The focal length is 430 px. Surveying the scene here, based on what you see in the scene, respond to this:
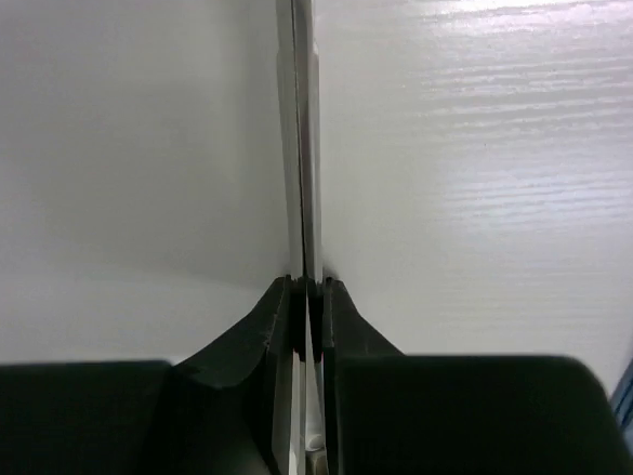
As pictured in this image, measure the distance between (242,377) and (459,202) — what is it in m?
0.087

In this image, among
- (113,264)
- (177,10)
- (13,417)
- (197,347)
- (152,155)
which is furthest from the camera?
(197,347)

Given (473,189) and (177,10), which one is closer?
(177,10)

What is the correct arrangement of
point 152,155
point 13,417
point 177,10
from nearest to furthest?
point 13,417 → point 177,10 → point 152,155

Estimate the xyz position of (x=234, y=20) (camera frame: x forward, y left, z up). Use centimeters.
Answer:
(10.2, 2.0, 5.3)

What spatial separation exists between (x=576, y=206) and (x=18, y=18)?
0.159 meters

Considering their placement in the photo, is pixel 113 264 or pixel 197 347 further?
pixel 197 347

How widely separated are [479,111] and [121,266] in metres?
0.122

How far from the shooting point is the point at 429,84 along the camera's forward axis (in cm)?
10.8

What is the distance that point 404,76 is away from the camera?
0.107 metres

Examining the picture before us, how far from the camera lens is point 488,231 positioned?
131mm

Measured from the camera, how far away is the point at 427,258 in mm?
138

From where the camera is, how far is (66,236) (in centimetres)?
13.8

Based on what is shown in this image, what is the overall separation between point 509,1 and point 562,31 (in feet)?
0.052

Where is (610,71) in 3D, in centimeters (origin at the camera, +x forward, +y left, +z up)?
(10.5, -7.5, 4.2)

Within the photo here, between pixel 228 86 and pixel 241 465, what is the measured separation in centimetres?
8.8

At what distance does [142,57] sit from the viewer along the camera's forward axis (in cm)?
10.8

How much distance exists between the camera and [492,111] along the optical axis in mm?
111

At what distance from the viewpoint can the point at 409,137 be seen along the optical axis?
0.116 meters

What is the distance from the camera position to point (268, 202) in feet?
0.423

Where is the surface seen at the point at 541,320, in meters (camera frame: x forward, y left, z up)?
(0.151, -0.082, -0.030)

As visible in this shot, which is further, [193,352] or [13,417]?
[193,352]

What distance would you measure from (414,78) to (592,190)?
0.064m
